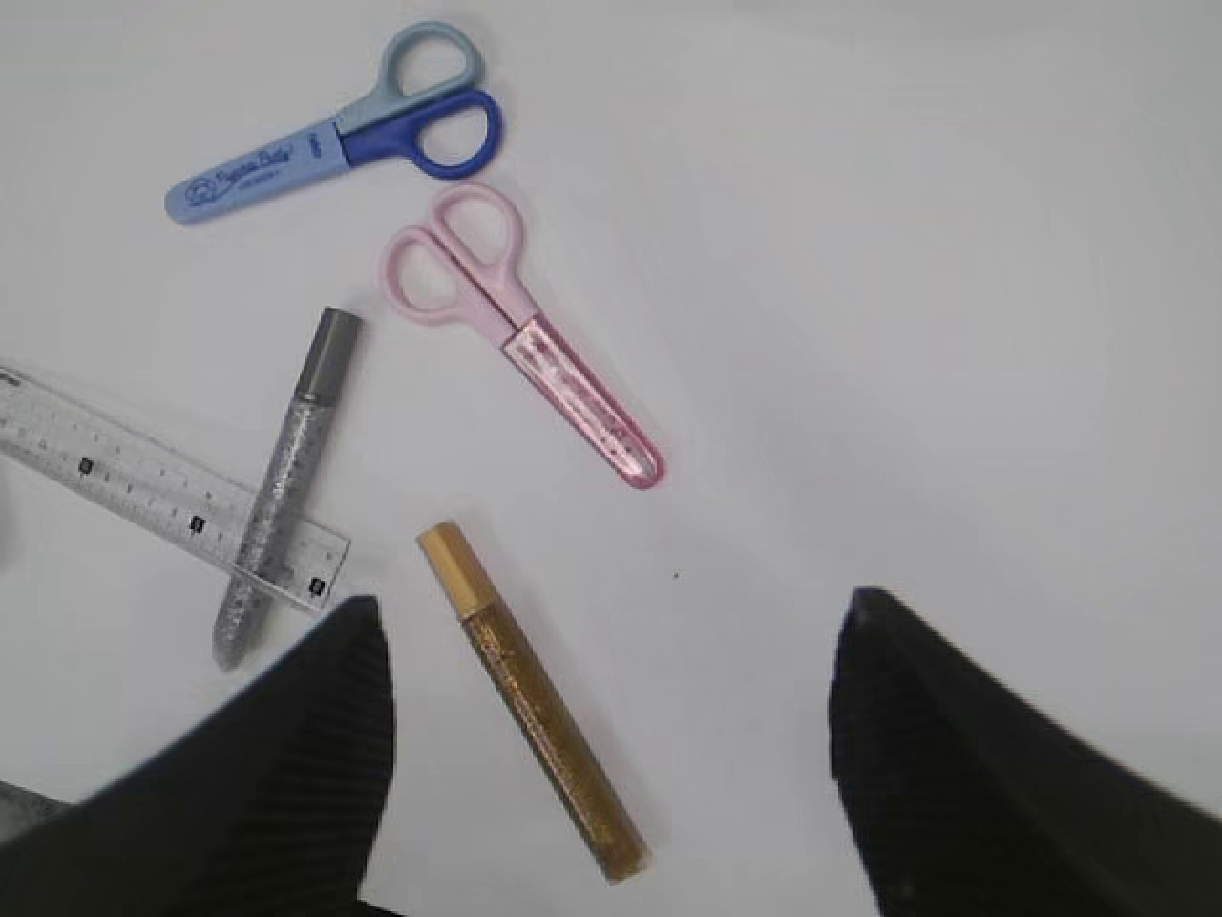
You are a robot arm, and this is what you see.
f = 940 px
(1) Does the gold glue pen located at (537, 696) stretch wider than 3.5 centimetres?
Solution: No
